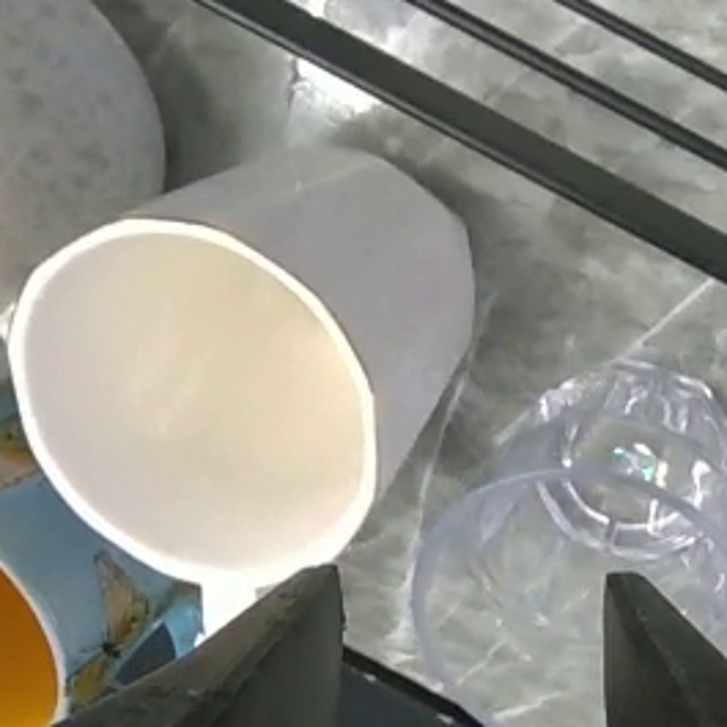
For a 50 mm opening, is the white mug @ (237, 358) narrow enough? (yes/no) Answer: no
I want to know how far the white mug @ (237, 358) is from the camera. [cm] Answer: 26 cm
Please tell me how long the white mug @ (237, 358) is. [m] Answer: 0.12 m
